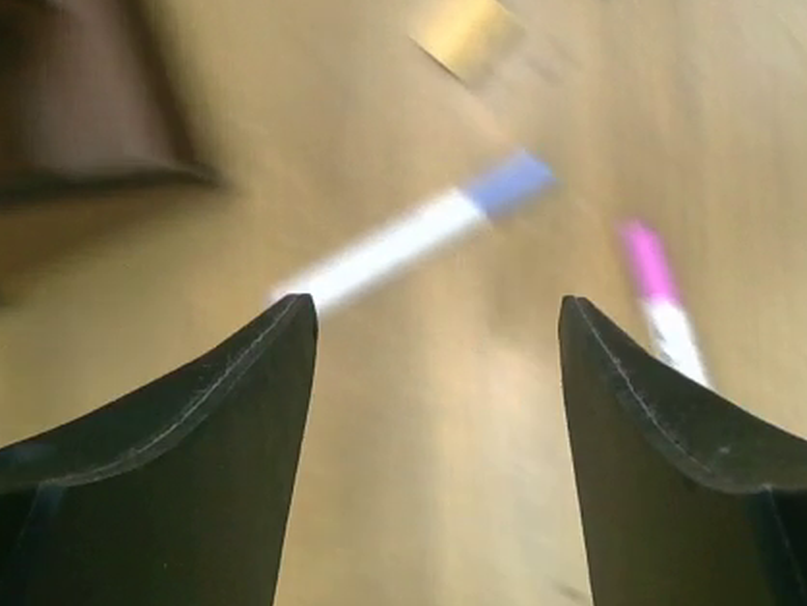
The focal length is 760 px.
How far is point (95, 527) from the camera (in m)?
0.062
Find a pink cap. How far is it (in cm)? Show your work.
Position in the image: (653, 276)
Edges: (632, 221), (661, 297)
Apparent span = sqrt((661 - 632)^2 + (297 - 221)^2) = 81 px
True span: about 3.0 cm
Depth = focal length * true span / apparent span = 760 * 3.0 / 81 = 28.1 cm
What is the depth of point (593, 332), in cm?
11.8
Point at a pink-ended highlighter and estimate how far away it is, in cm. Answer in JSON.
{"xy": [670, 329], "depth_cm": 27.6}
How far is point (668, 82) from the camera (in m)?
0.282
